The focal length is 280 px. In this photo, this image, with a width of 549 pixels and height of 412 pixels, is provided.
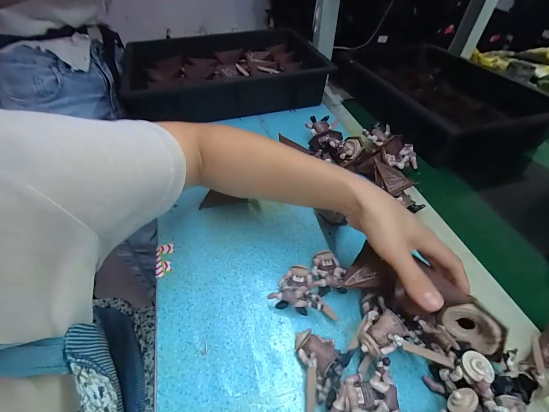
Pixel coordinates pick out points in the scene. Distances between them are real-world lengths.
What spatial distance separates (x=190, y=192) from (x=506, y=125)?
567 mm

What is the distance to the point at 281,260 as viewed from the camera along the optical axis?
0.395 meters

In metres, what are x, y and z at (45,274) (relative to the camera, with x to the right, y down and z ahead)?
(-0.145, 0.044, 0.178)

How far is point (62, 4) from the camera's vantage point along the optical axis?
481mm

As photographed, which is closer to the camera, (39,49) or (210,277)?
(210,277)

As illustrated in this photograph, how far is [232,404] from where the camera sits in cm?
28.2

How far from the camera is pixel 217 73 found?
2.336 ft

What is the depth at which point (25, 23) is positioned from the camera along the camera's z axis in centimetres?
47.6

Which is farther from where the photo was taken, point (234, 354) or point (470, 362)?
point (234, 354)

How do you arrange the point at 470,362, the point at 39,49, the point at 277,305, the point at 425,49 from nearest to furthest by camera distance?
the point at 470,362 → the point at 277,305 → the point at 39,49 → the point at 425,49

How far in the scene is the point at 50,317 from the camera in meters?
0.184

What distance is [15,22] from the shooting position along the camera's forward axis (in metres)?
0.469

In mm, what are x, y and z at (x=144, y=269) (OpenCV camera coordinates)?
(-413, 202, 889)

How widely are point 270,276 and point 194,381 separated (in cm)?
14.6

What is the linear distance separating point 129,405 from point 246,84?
58.6cm

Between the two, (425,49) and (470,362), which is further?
(425,49)

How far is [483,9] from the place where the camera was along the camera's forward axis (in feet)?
2.551

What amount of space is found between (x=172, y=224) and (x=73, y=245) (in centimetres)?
24.8

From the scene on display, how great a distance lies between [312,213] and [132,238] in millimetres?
579

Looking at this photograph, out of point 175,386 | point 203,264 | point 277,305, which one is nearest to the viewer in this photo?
point 175,386

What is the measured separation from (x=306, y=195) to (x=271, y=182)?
4.5 cm

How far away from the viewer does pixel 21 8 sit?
46.9 cm

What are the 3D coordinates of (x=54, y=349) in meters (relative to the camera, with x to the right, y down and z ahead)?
(-0.150, 0.097, 0.190)
